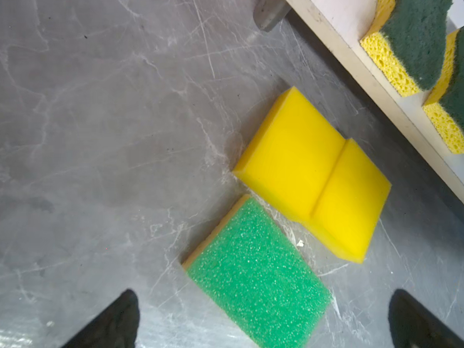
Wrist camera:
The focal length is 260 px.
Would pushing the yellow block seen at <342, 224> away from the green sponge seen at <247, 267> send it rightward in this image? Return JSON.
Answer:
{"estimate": "yes"}
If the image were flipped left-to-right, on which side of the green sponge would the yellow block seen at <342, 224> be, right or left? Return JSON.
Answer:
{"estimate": "left"}
